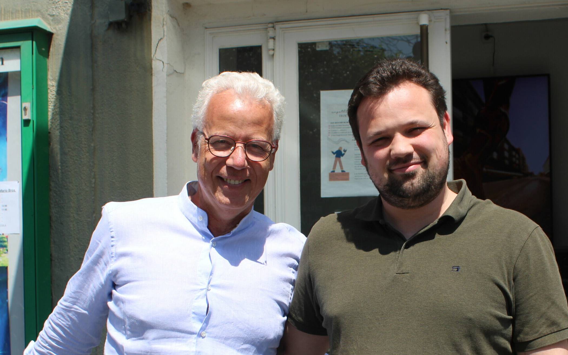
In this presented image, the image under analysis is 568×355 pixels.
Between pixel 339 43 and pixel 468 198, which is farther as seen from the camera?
pixel 339 43

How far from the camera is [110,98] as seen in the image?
299 cm

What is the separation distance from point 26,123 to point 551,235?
184 inches

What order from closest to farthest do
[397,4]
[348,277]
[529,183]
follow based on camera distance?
[348,277], [397,4], [529,183]

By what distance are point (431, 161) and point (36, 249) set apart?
265 centimetres

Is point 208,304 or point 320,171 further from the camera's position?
point 320,171

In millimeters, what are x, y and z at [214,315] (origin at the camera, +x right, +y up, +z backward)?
(-251, -499, -1579)

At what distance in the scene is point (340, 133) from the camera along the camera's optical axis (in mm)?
2959

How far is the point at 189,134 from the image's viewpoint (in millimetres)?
3098

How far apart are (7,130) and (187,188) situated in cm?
184

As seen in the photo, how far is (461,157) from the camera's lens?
4.46 metres

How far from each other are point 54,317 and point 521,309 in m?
1.72

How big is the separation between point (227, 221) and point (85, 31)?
209cm

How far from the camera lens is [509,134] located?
4.37 metres

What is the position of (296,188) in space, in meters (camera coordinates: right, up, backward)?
(0.09, -0.08, -3.01)

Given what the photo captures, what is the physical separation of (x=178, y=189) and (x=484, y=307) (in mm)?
2159

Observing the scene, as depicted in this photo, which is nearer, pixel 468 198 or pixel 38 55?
pixel 468 198

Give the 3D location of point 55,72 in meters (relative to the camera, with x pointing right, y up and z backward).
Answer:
(-1.61, 0.74, -3.06)

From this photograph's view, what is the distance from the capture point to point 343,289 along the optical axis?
1489mm

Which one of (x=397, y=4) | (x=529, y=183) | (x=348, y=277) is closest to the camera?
(x=348, y=277)

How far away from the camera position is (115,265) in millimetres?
1683

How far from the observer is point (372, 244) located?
5.08ft

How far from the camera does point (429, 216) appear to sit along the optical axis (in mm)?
1539
